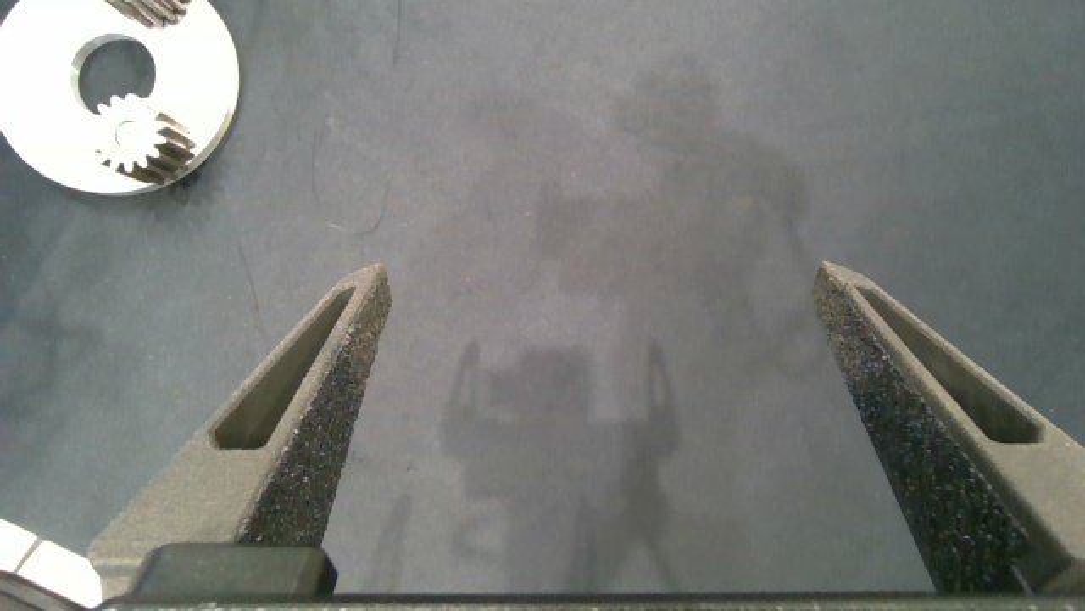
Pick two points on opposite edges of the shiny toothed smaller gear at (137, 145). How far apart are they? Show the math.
True size ≈ 3.8 cm
Edge pixels: (122, 173), (156, 112)
Size in the image = √((156 - 122)² + (173 - 112)²) = 70 px
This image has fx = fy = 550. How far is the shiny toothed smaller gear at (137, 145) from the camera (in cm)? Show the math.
Distance from the camera = focal length · true size / size in the image = 550 · 3.8 / 70 = 29.9 cm
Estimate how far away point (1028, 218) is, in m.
0.330
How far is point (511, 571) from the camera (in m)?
0.314
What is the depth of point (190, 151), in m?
0.318
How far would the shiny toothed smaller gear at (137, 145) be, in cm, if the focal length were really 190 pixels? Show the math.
Distance from the camera = focal length · true size / size in the image = 190 · 3.8 / 70 = 10.3 cm
